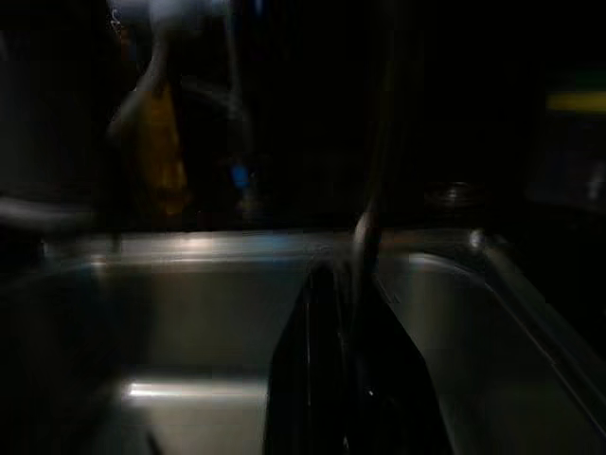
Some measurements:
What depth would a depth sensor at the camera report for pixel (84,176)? 0.448 m
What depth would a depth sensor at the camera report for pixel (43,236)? 0.454 m
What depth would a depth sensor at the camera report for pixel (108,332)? 0.468 m
